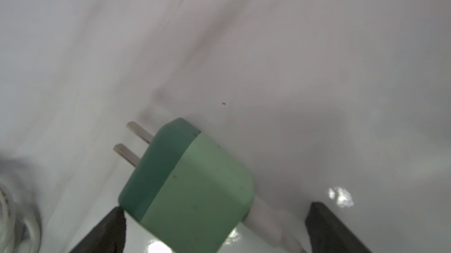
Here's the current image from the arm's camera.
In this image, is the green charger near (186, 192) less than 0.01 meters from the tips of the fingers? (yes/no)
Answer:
No
